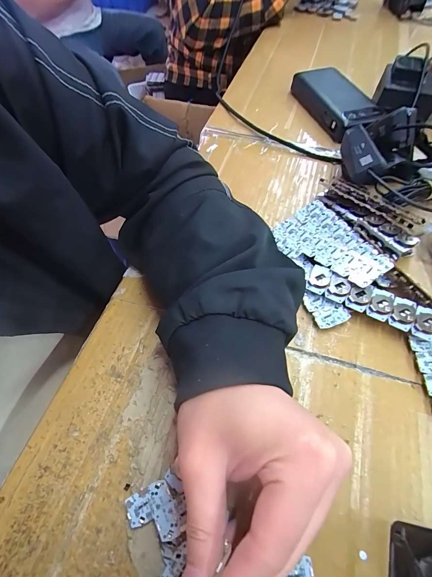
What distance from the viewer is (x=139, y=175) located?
0.23 metres

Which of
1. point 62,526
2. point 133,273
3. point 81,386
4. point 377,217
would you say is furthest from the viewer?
point 377,217

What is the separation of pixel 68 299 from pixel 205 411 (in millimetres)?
175

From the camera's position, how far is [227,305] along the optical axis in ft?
0.56

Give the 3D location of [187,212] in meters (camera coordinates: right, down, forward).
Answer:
(-0.024, -0.059, 0.227)

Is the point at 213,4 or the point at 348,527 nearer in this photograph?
the point at 348,527

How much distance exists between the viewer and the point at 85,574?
149 mm

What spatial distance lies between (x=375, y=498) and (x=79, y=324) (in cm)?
28.5

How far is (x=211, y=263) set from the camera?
0.20 metres

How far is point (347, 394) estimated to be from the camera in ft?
0.72

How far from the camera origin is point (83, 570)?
0.15 metres

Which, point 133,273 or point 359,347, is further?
point 133,273

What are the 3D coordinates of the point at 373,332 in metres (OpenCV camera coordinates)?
(0.136, 0.040, 0.251)

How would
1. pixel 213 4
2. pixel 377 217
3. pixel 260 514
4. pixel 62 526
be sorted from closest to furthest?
1. pixel 260 514
2. pixel 62 526
3. pixel 377 217
4. pixel 213 4

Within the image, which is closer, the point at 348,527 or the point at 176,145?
the point at 348,527

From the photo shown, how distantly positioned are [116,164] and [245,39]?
2.410ft

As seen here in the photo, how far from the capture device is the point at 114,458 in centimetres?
18.5

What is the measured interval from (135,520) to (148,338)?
0.422 feet

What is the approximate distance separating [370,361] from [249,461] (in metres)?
0.16

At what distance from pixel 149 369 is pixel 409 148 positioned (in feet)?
1.27

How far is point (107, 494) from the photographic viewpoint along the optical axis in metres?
0.17

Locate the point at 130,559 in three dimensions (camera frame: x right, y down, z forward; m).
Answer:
(-0.053, 0.167, 0.154)

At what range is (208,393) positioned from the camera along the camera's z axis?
14.2 cm
